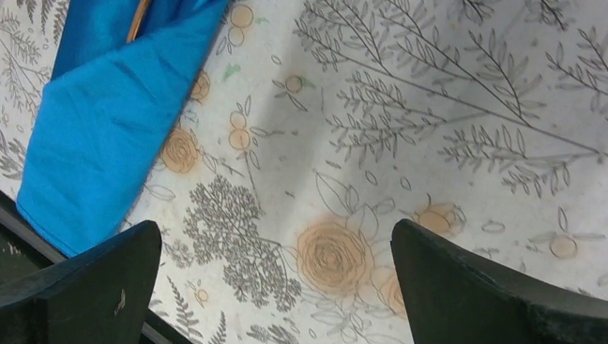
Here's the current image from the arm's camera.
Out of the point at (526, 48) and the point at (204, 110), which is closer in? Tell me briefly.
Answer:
It's the point at (526, 48).
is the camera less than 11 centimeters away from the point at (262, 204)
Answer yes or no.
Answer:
no
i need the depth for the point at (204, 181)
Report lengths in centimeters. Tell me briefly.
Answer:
The camera is 22.6 centimeters from the point at (204, 181).
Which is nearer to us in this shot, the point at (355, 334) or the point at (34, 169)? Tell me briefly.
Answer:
Should be the point at (355, 334).
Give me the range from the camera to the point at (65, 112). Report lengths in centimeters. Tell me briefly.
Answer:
The camera is 22.7 centimeters from the point at (65, 112).
